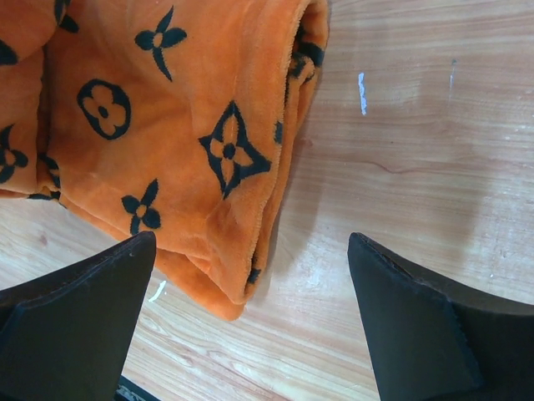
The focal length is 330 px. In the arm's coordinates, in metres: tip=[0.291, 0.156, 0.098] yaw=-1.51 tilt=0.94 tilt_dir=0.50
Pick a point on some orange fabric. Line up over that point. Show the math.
Orange fabric: at (153, 114)
Where the gripper would land: (317, 222)
Offset right in the picture ≈ -0.118 m
Offset up in the picture ≈ 0.078 m
Picture right, in the arm's axes = (cos(yaw), sin(yaw)) = (cos(-1.51), sin(-1.51)) = (0.061, -0.998)
Picture up, in the arm's axes = (-sin(yaw), cos(yaw)) = (0.998, 0.061)
Move = offset right · picture right + offset up · picture up = -0.118 · (0.061, -0.998) + 0.078 · (0.998, 0.061) = (0.071, 0.123) m
Goal = tip + move = (0.291, 0.156) + (0.071, 0.123) = (0.362, 0.279) m
Distance to move = √(0.071² + 0.123²) = 0.142 m
Lined up before the move (within 0.02 m)? 0.142 ≥ 0.02, so no
